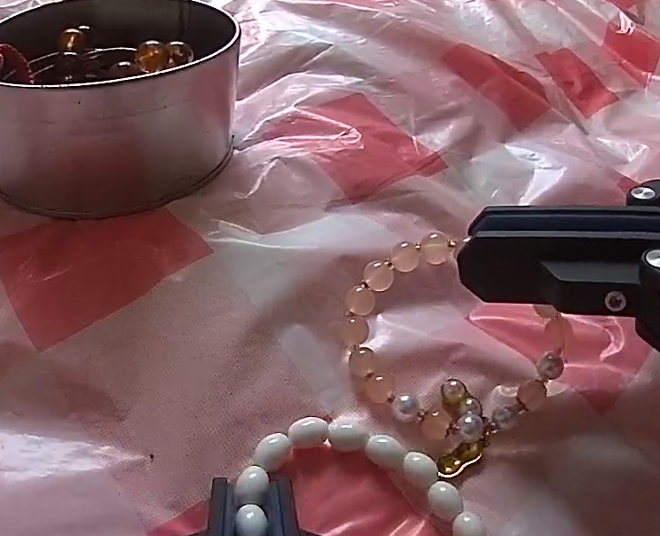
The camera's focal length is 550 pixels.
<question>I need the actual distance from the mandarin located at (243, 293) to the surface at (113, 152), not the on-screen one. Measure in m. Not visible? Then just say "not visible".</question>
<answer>not visible</answer>
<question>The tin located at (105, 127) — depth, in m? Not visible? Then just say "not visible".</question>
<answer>0.148</answer>
